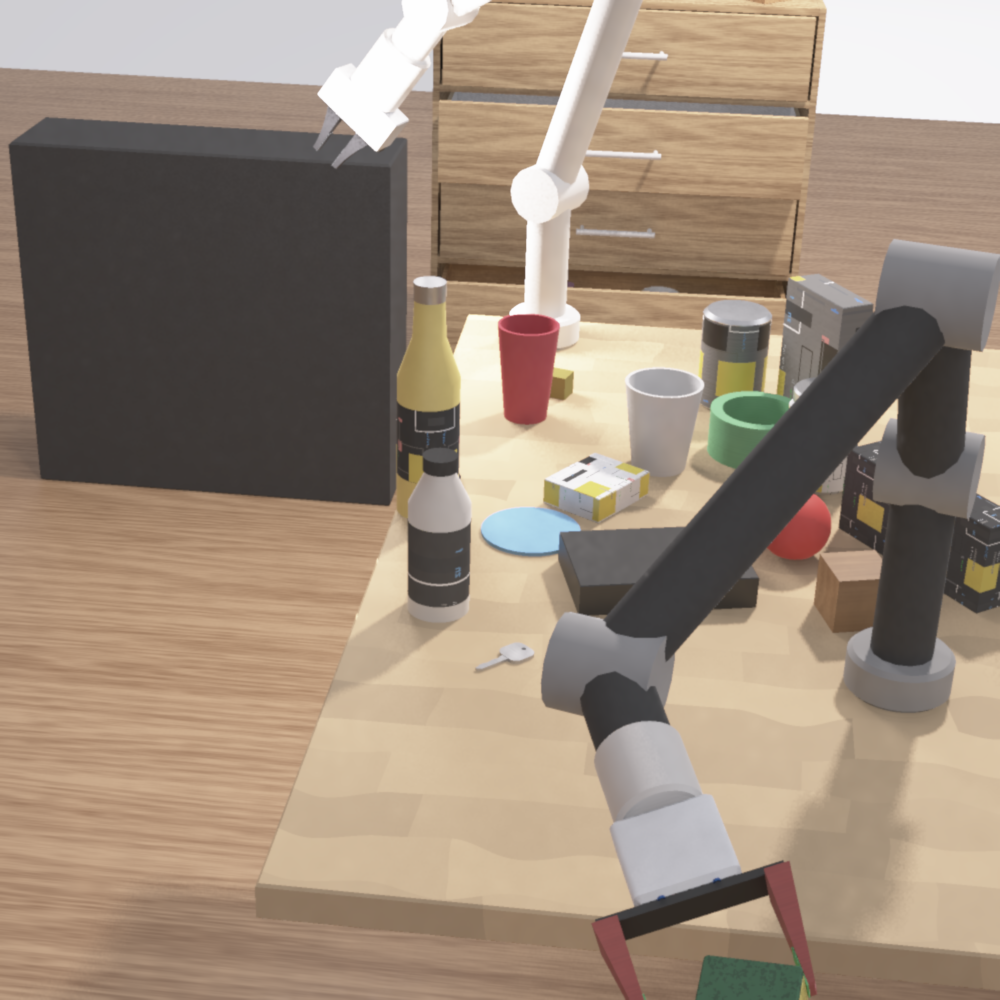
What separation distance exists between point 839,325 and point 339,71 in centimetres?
73.3

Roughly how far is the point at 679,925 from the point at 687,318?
2.271 m

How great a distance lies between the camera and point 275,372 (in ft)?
10.299

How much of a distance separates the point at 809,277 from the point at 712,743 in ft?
2.169

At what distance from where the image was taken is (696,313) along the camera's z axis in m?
3.334

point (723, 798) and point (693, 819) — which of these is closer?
point (693, 819)

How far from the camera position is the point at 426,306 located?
5.263 feet

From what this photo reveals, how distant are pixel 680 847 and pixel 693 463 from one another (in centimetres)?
81.6

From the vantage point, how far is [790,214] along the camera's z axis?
3.337m

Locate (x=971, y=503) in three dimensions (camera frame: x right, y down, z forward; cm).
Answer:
(36.1, 0.3, 134.9)

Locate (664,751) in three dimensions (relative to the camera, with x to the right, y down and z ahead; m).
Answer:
(0.102, 0.155, 1.088)

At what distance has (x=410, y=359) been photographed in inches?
64.05

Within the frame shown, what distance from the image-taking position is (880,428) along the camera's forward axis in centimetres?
191.5

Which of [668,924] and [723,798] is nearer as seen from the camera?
[668,924]

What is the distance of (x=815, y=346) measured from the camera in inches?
71.64

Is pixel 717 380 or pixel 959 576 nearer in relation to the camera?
pixel 959 576

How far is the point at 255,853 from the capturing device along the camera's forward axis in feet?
7.590
